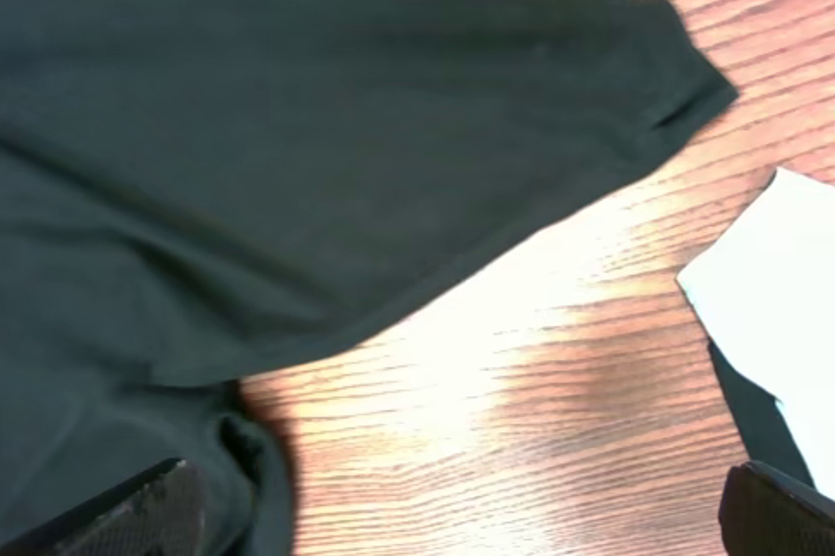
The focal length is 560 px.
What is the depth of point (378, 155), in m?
0.294
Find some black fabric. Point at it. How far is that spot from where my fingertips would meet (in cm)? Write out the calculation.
Where the fingertips would meet: at (459, 490), depth ≈ 9.5 cm
Black fabric: at (758, 417), depth ≈ 26.4 cm
Ahead = object depth - fingertip depth = 26.4 - 9.5 = 16.9 cm
Right of the fingertips ≈ 14.2 cm
Down from the fingertips ≈ 2.8 cm
Total distance = √(ahead² + right² + down²) = √(16.9² + 14.2² + 2.8²) = 22.3 cm
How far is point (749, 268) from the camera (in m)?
0.261
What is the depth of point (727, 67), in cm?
26.9
